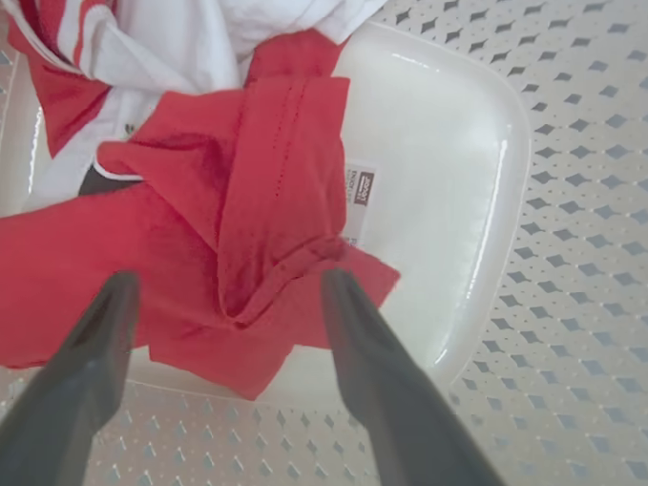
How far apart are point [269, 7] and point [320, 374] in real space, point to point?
About 7.3 inches, straight-line.
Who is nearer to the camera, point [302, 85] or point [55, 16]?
Point [55, 16] is in front.
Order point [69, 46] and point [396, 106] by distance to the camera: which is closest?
Point [69, 46] is closer to the camera.
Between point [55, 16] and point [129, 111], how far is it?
Roughly 1.7 inches in a straight line.
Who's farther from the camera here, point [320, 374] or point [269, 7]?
Point [320, 374].
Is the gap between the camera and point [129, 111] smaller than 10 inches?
yes
